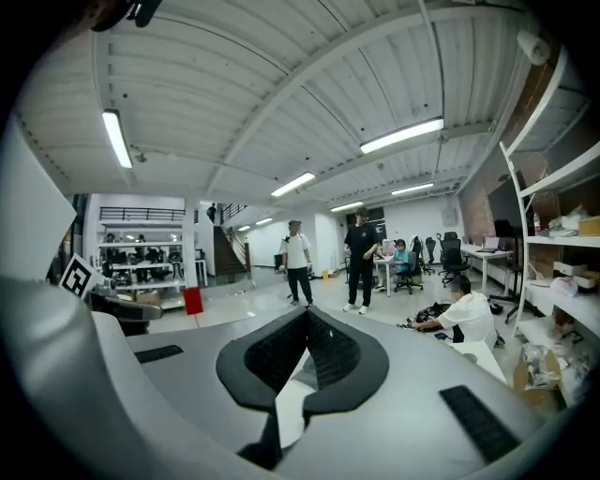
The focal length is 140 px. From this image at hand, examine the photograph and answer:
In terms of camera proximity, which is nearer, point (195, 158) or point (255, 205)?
point (195, 158)

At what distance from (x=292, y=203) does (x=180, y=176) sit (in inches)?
146.19

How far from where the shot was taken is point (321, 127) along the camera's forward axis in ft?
6.026

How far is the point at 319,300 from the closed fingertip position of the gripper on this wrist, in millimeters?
3124

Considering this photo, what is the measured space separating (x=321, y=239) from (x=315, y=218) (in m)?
0.777

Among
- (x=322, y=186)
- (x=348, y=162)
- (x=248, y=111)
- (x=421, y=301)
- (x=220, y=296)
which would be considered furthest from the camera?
(x=322, y=186)

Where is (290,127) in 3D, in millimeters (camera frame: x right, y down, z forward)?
(-252, -1663, 1785)

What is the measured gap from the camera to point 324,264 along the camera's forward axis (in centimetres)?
513.1

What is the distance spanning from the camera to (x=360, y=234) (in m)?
2.120

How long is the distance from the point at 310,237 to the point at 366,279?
3.107 m

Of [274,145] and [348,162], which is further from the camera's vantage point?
[348,162]

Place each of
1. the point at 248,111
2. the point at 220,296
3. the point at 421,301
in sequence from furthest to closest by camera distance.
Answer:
1. the point at 220,296
2. the point at 421,301
3. the point at 248,111

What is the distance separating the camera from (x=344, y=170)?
9.417 feet

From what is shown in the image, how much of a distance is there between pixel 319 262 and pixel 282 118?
4221mm

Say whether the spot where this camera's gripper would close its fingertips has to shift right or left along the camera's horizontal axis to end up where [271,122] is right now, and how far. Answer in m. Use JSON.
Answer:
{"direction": "left", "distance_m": 0.497}

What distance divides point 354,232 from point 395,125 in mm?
1885

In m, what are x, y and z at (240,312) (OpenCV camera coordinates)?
(-1.296, 1.441, 2.435)

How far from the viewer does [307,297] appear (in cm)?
265.1

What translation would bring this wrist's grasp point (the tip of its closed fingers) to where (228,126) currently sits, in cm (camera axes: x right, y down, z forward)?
(-111.5, -166.0, 144.6)

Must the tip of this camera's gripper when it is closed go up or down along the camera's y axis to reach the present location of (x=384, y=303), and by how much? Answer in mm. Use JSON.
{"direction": "down", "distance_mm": 1149}

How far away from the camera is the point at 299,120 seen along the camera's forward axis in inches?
65.66

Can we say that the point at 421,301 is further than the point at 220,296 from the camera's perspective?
No

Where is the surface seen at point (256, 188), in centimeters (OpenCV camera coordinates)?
(-143.5, -141.5, 377.5)

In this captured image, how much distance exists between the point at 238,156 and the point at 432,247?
5562mm

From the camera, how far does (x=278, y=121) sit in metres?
1.647

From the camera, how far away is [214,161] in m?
2.102

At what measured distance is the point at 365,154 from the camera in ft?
8.254
